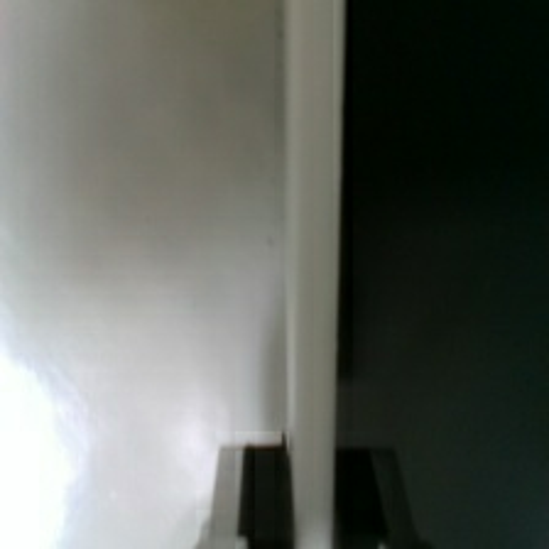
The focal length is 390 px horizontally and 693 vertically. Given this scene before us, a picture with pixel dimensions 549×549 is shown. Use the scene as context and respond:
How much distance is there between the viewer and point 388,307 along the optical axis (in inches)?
4.27

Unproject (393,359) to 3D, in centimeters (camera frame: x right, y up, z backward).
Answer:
(3.3, -1.4, -11.2)

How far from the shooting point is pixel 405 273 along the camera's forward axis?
0.107 meters

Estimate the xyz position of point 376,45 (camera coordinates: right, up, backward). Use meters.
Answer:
(0.024, 0.031, -0.095)

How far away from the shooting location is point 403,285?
0.107 meters

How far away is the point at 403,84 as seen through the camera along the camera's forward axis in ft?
0.318

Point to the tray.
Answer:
(148, 246)

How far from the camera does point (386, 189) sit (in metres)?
0.102

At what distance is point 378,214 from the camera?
0.103 meters

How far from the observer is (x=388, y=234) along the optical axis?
0.343ft

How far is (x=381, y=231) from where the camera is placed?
0.342 ft

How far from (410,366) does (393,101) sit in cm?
4.3
